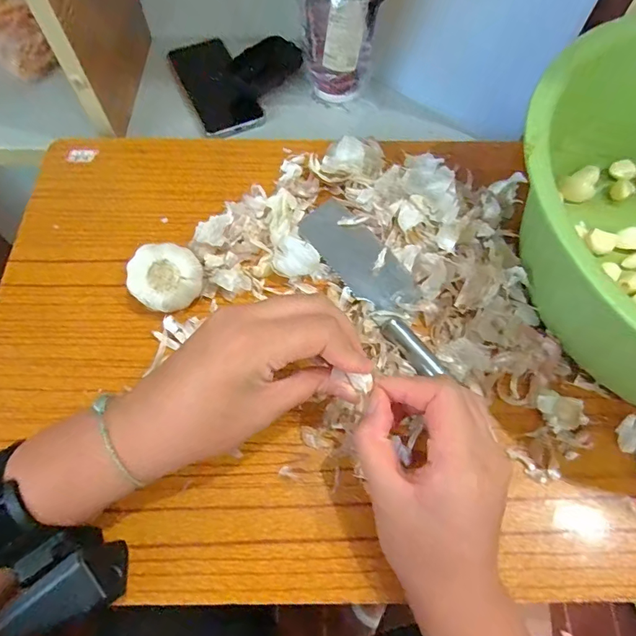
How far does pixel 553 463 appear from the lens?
31.1 cm

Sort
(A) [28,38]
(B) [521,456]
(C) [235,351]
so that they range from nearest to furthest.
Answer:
(C) [235,351] → (B) [521,456] → (A) [28,38]

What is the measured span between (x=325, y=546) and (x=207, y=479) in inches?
3.69

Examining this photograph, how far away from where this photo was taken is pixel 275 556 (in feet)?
0.952

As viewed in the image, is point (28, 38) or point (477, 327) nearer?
point (477, 327)

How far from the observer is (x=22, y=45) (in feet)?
1.666

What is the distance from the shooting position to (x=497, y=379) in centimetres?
33.6

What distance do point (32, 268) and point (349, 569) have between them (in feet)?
1.160

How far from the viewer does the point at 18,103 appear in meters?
0.539

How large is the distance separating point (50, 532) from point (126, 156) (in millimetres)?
342

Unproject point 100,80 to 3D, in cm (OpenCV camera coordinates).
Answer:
(-22.1, -24.2, 44.4)

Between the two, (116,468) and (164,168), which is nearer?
(116,468)

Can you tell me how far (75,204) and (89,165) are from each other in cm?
5.0

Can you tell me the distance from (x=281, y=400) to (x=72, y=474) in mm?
118

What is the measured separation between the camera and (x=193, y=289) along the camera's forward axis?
0.349m

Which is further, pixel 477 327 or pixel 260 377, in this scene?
pixel 477 327

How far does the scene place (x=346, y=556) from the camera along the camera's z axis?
0.954 feet

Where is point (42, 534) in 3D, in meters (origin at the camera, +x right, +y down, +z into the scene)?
(-0.151, 0.119, 0.239)

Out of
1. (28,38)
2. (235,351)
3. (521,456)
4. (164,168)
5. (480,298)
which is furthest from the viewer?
(28,38)

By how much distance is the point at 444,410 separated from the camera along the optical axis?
0.775 feet

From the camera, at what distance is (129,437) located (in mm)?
237

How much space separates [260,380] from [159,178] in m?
0.281

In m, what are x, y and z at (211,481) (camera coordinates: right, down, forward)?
(-0.076, 0.116, 0.310)
